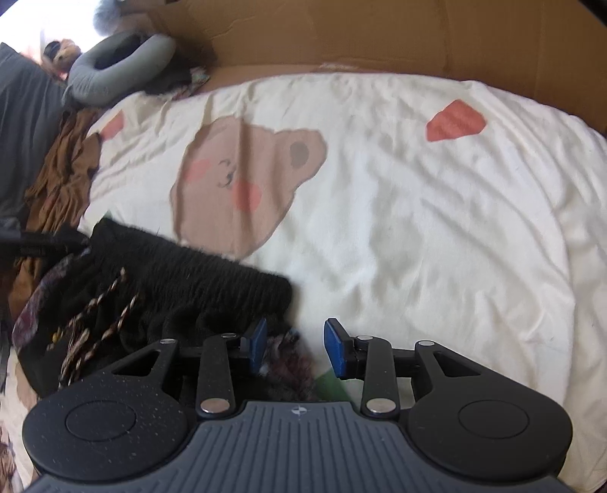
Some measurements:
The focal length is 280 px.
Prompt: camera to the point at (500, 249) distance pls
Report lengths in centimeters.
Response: 16.0 centimeters.

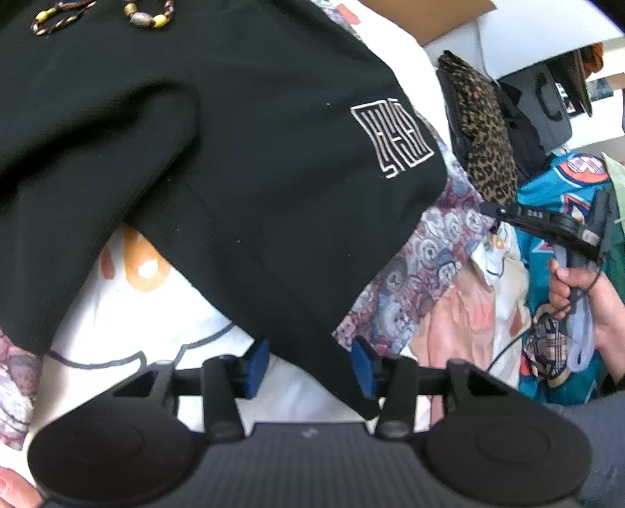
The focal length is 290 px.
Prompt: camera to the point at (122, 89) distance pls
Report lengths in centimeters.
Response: 10.7 centimeters.

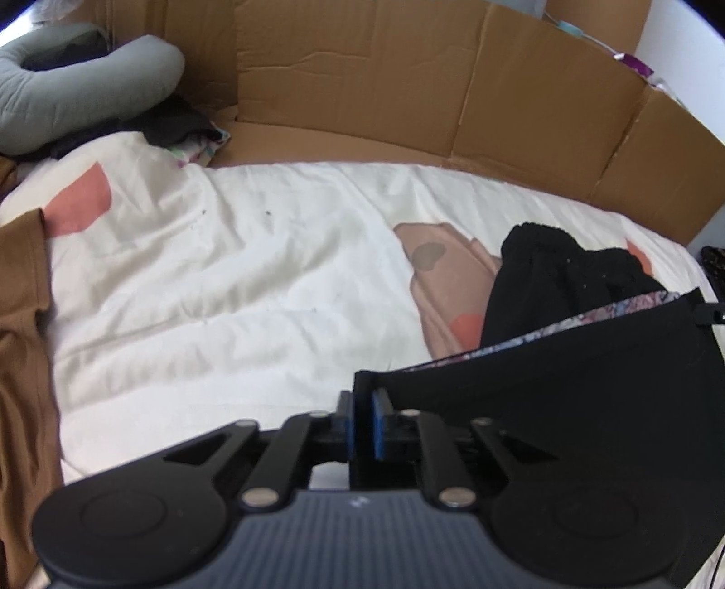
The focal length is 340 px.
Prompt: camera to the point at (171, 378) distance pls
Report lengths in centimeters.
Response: 15.2 centimeters.

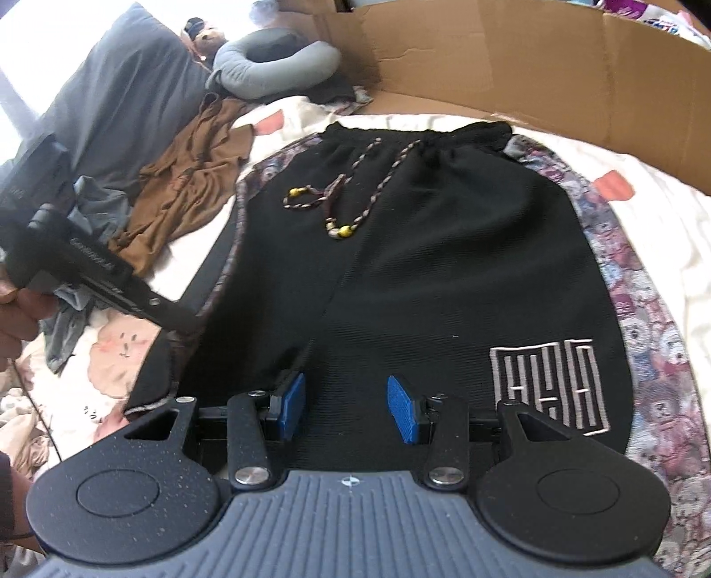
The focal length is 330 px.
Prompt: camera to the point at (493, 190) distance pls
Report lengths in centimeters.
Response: 30.9 centimeters.

